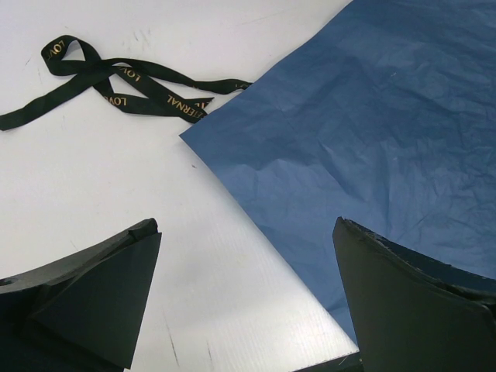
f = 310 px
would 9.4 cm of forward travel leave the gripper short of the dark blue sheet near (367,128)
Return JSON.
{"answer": true}

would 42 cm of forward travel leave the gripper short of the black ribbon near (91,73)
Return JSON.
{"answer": false}

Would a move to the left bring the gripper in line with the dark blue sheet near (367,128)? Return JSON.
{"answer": false}

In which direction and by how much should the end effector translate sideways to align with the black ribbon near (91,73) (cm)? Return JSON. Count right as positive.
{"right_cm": -21.4}

